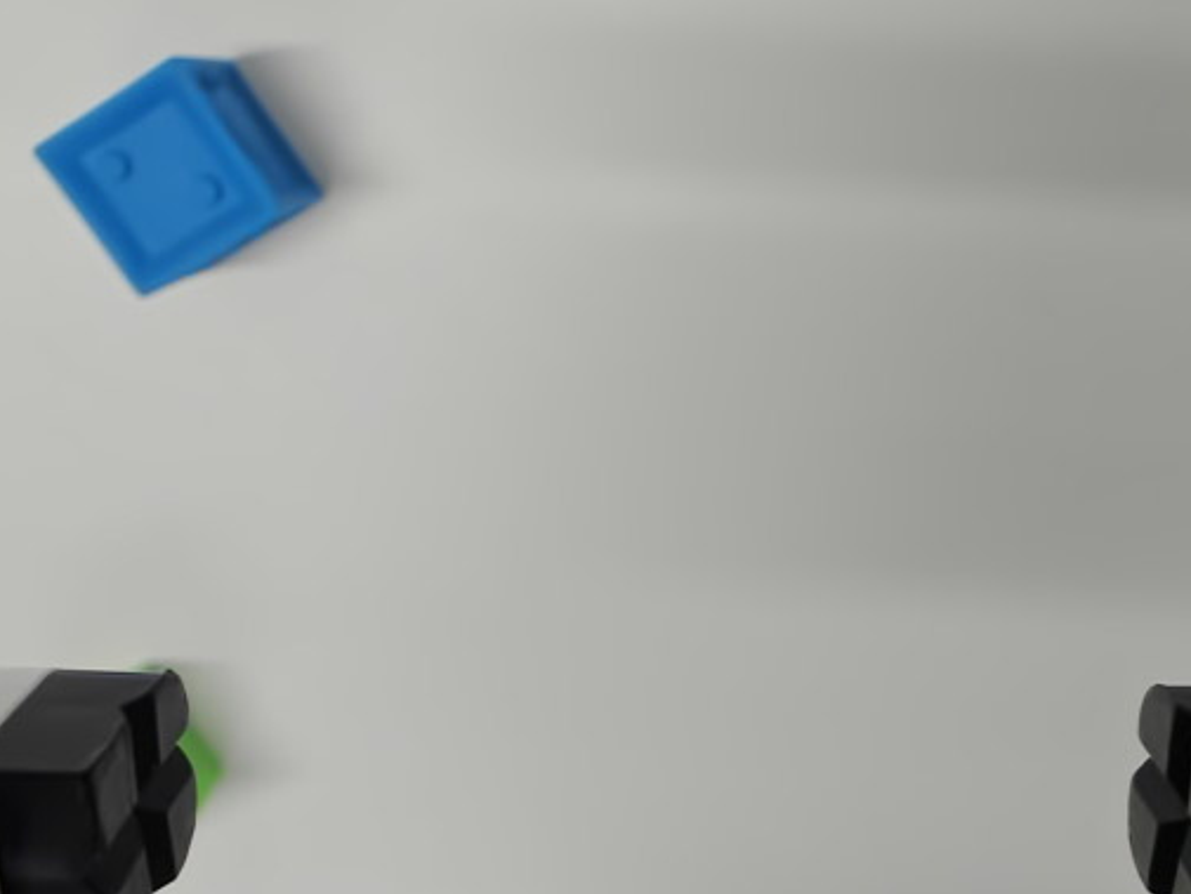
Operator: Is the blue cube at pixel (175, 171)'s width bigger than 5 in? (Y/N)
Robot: N
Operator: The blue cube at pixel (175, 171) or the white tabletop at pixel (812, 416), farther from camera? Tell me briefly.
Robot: Probably the white tabletop.
